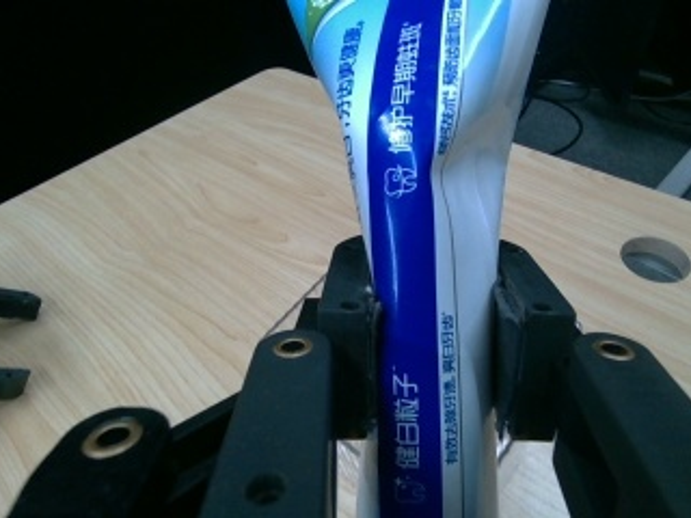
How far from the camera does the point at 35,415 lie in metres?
0.33

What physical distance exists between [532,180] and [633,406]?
1.319ft

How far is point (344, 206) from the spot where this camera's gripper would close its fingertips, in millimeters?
328

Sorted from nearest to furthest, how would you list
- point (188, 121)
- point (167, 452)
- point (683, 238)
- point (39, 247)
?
point (167, 452)
point (683, 238)
point (39, 247)
point (188, 121)

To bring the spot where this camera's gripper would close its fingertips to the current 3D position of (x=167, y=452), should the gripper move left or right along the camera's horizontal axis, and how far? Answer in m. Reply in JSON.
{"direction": "left", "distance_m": 0.042}

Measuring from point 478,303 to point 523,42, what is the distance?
4.7 cm

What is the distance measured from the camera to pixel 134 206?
0.48 m

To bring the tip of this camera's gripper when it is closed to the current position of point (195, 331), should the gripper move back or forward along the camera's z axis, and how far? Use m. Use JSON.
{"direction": "forward", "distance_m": 0.246}

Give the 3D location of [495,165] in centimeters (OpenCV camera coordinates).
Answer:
(2.8, -1.8, 8.6)

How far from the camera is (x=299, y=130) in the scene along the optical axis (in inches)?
21.36

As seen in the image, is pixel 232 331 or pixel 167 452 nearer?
pixel 167 452

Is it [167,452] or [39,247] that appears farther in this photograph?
[39,247]

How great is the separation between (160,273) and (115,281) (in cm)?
3.7

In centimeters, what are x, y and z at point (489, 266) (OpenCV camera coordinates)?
(2.6, 0.1, 8.4)

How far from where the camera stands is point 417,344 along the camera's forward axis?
0.08 m

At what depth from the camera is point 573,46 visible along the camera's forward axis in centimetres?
155.0

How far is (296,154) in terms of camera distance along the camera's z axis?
507mm

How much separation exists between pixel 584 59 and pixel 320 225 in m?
1.51

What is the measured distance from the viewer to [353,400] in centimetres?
8.0

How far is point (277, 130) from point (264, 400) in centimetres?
51.8

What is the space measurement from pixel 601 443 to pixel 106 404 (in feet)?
1.10

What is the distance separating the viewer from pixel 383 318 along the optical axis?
0.08 meters

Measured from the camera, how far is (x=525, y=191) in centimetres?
41.5

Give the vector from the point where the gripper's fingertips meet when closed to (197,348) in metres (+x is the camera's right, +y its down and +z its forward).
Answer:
(-0.124, 0.058, 0.235)

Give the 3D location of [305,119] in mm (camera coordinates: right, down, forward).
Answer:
(-45, -163, 557)

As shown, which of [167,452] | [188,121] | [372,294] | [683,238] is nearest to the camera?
[167,452]

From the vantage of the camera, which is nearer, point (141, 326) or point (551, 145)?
point (141, 326)
